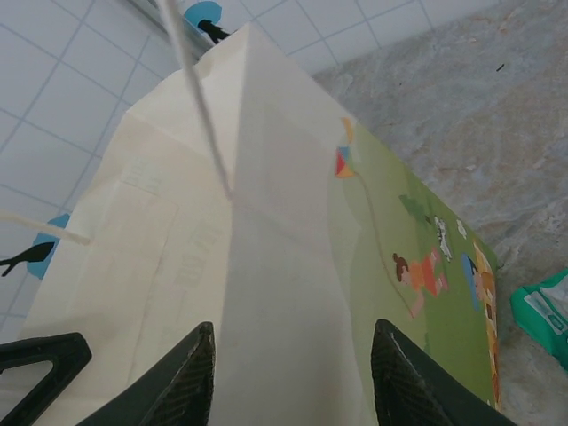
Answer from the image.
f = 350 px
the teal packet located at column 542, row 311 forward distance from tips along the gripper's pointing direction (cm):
10.9
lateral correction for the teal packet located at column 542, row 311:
right
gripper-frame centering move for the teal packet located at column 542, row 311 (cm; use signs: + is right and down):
[16.7, 8.6]
